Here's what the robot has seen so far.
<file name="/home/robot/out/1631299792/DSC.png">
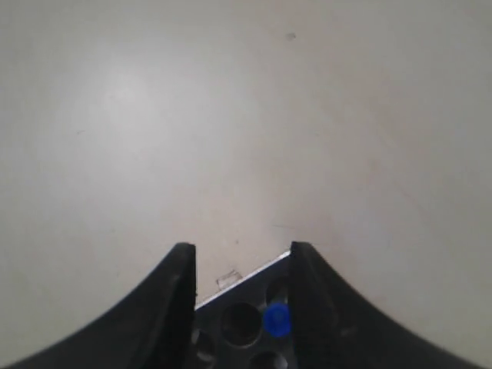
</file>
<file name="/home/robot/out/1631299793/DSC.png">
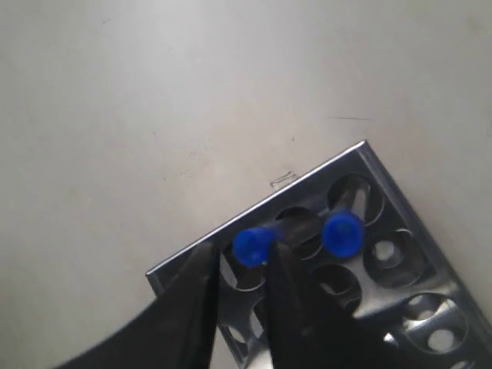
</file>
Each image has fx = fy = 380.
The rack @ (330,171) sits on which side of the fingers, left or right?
right
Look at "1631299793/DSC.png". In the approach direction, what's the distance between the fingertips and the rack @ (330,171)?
3.8 centimeters
